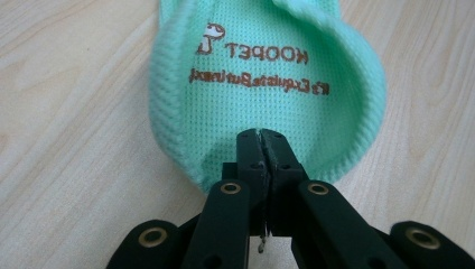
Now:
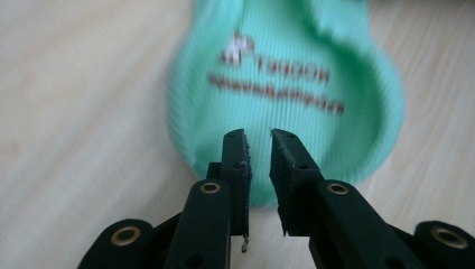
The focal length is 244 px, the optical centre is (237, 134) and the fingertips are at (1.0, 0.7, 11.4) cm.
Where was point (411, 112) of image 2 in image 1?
[424, 100]
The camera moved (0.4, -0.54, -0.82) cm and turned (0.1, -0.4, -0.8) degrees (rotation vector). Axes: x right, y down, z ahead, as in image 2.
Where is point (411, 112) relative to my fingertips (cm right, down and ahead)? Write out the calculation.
Match in image 1: (424, 100)
Lens distortion: small
With the camera's turn undone = (424, 100) rotated by (-0.1, 0.4, 0.8) degrees = (427, 103)
Disparity in x = 427 - 411 = 16 px
Pixels from centre = 427 - 237 = 190 px
Depth = (focal length * move right - pixels from centre * move ahead) / disparity = (244 * 0.4 - 190 * (-0.82)) / 16 = (97.6 - (-155.8)) / 16 = 253.4 / 16 = 15.8 cm
Right of the camera ~ 11.4 cm
Down from the camera ~ -1.5 cm
From the fingertips = (right, down, depth) - fingertips = (11.4, -1.5, 15.8) - (1.0, 0.7, 11.4) = (10.4, -2.2, 4.4) cm
Between the fingers? no
